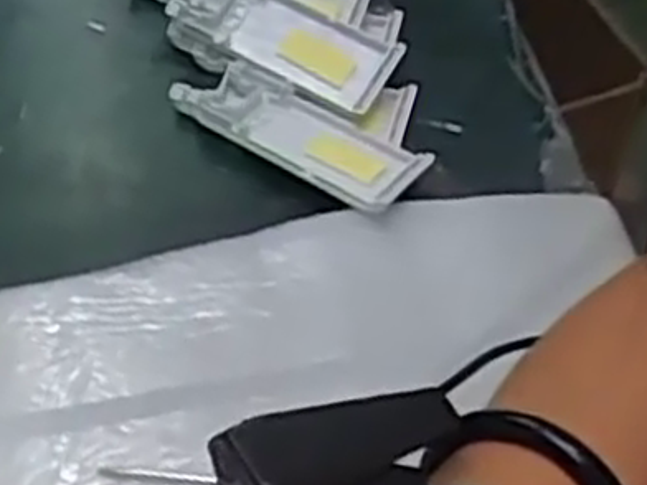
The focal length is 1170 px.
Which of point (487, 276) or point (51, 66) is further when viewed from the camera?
point (51, 66)

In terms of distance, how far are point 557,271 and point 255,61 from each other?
0.162 meters

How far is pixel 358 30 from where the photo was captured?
0.544 metres

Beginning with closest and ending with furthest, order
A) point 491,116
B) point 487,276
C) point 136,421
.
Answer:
point 136,421, point 487,276, point 491,116

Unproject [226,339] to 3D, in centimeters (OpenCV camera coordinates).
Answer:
(-3.8, 3.7, 45.2)

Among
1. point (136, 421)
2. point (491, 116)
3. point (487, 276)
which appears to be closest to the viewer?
point (136, 421)

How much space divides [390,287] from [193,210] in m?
0.093

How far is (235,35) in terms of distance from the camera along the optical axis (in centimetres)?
53.9

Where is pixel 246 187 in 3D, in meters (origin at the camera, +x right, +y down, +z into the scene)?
(-0.034, -0.024, 0.508)

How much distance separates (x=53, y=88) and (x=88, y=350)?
0.491 ft

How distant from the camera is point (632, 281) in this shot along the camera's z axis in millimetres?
417

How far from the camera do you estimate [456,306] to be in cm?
47.4

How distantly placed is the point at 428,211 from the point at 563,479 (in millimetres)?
157

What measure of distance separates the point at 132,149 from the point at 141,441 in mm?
155

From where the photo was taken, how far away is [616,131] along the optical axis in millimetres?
891

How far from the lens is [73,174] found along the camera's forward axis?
1.688 feet

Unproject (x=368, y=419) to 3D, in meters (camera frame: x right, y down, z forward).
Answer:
(0.013, 0.053, 0.358)

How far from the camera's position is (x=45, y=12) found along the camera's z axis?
56.3 centimetres

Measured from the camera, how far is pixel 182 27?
539mm

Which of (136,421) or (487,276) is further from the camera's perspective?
(487,276)

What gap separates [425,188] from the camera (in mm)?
510

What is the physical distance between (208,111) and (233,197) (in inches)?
1.59
